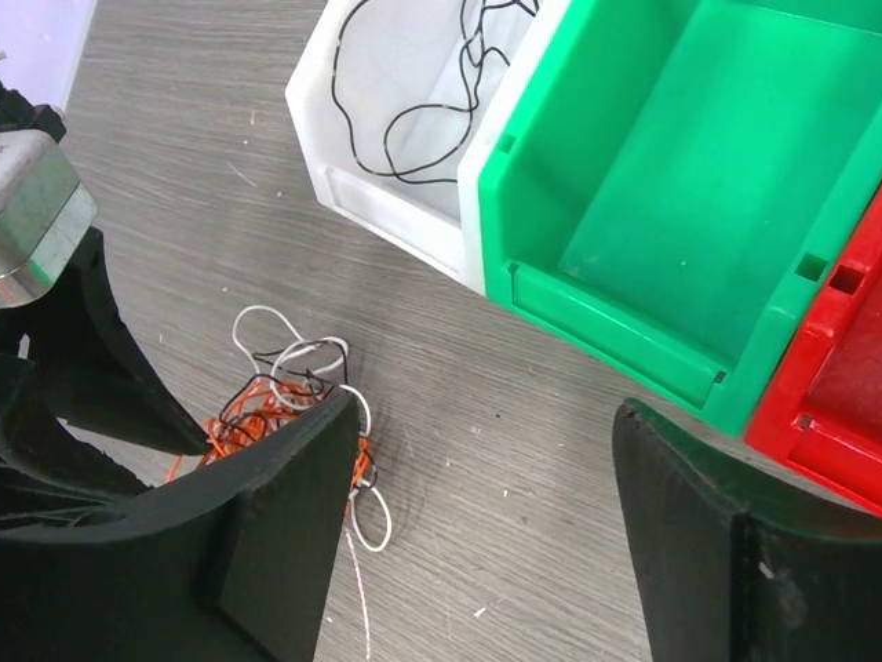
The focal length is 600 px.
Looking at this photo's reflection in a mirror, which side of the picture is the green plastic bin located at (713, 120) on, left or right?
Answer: left
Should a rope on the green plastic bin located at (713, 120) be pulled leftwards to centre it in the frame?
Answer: yes
